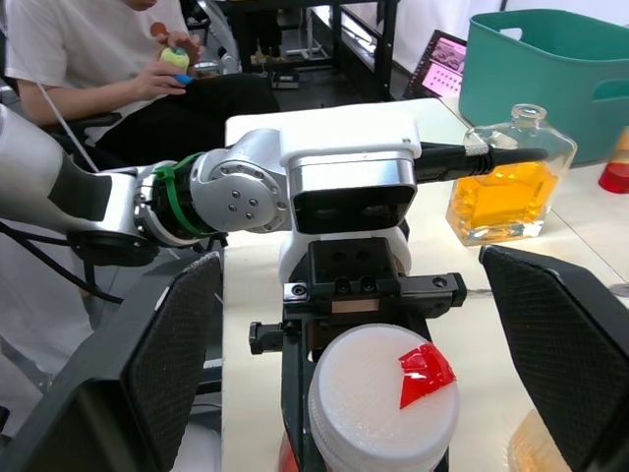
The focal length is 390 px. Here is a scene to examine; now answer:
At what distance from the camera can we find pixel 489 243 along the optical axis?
16.39 inches

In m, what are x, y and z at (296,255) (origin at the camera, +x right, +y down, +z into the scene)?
(-0.008, 0.011, 0.180)

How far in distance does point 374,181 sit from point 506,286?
0.153 ft

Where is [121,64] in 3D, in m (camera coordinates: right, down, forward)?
(-0.488, -0.425, 0.972)

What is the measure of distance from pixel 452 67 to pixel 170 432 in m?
1.213

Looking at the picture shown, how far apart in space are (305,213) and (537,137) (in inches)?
12.95

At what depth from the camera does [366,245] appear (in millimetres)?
162

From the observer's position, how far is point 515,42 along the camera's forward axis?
0.491 metres

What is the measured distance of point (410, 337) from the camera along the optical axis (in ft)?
0.340

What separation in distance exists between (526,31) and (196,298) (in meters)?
0.746

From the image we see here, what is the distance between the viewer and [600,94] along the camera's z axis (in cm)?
45.8

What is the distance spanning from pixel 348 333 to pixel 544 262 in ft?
0.167

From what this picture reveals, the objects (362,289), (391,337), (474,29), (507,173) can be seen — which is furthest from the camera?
(474,29)

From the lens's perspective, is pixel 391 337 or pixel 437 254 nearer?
pixel 391 337

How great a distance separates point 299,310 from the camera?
0.467ft

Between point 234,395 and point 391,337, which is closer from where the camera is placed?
point 391,337

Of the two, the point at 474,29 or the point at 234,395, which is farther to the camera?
the point at 474,29

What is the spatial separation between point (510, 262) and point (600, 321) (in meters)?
0.028

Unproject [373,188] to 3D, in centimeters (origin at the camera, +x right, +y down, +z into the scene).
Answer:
(1.8, -1.3, 11.7)

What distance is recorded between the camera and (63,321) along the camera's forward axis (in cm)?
96.3

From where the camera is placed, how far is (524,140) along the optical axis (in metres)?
0.365

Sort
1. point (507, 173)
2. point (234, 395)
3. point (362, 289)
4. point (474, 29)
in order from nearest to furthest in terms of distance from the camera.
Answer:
point (362, 289)
point (234, 395)
point (507, 173)
point (474, 29)

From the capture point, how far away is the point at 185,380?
0.246ft
